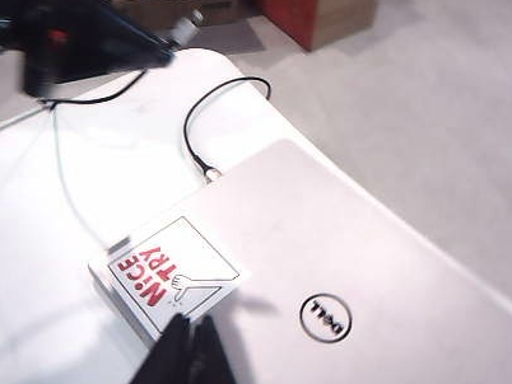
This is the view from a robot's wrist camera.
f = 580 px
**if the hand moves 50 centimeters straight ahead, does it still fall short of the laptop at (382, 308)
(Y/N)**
N

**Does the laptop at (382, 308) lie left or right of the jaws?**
Should be right.

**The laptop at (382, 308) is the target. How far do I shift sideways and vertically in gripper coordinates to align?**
Move the gripper 10.8 centimeters right and 28.5 centimeters down.

